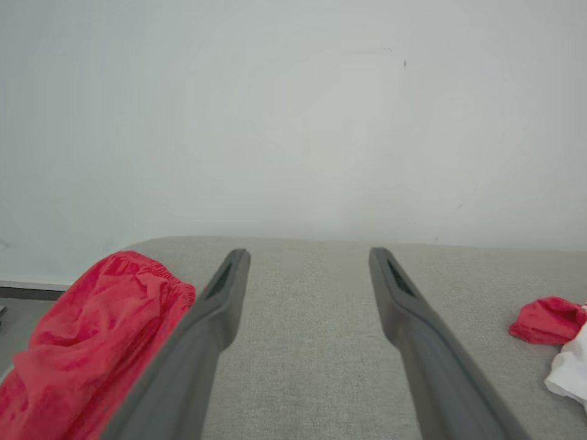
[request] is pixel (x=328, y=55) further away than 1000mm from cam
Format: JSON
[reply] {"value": false}
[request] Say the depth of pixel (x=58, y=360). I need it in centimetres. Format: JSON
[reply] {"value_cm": 19.6}
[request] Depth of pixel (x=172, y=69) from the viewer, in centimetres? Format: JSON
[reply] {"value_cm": 50.3}
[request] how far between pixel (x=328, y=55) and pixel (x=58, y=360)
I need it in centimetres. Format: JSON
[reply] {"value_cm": 51.3}
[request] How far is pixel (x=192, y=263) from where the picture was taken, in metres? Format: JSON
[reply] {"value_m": 0.382}
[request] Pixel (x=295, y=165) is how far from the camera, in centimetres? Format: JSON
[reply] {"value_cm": 57.6}
